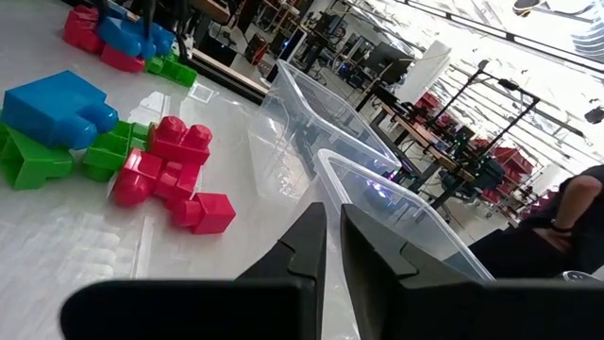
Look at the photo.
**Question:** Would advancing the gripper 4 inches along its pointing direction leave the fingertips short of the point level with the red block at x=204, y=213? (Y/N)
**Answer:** Y

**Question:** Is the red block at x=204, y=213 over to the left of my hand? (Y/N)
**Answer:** Y

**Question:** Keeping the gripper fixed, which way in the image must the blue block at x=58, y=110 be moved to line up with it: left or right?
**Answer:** Right

